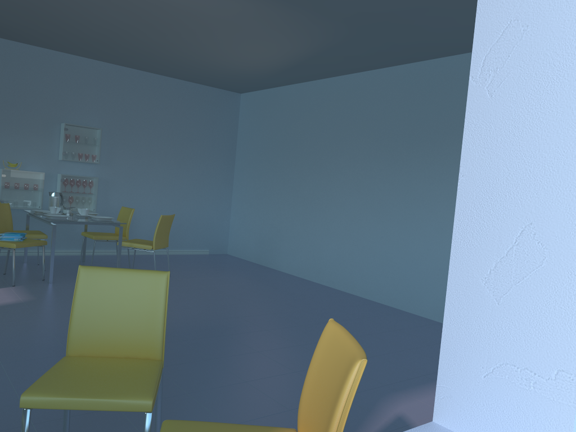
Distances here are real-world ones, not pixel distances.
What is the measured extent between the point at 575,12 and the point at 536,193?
237mm

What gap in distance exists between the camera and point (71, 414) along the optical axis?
2174 mm

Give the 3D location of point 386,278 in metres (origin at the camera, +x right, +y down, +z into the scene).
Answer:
(1.00, 0.64, 5.09)

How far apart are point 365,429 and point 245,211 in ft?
17.5

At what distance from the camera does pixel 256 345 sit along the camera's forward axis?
3374 millimetres

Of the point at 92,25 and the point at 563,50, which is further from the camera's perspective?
the point at 92,25

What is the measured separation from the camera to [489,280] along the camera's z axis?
72cm

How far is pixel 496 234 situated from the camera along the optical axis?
0.71 m

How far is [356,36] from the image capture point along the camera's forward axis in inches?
176

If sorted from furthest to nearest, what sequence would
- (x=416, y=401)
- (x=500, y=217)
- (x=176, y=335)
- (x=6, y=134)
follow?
1. (x=6, y=134)
2. (x=176, y=335)
3. (x=416, y=401)
4. (x=500, y=217)

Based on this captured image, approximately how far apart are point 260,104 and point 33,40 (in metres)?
2.97

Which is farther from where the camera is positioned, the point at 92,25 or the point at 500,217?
the point at 92,25

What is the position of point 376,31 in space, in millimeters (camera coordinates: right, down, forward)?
(763, -1592, 4297)

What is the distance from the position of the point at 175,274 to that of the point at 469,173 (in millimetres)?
5255

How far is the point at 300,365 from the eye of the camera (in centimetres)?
305

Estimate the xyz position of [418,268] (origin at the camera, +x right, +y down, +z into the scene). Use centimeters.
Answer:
(125, 50, 476)

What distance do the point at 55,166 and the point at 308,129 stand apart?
3.17 meters

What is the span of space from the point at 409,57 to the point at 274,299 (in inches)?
108

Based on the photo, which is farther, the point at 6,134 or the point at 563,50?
the point at 6,134

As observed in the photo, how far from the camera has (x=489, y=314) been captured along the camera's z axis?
72 cm

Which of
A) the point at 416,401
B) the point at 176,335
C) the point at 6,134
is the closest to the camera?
the point at 416,401

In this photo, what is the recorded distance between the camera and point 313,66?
5653 millimetres

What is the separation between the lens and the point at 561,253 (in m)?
0.64
